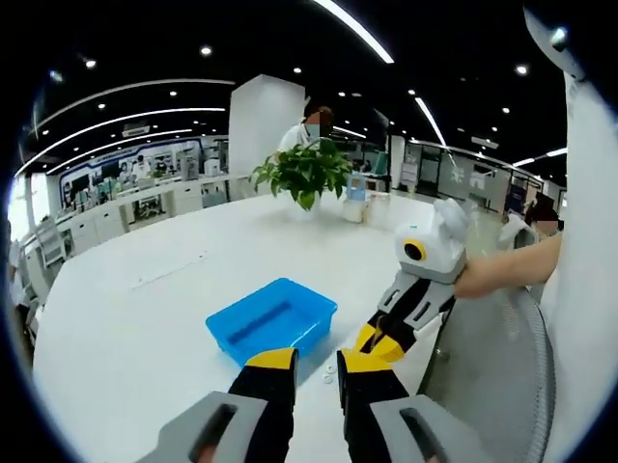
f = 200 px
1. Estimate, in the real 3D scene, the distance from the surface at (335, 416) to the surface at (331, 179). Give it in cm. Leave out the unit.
68.7
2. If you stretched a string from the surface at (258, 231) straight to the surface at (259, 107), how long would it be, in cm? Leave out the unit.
255.6
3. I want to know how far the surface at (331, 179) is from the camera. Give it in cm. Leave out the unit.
70.3
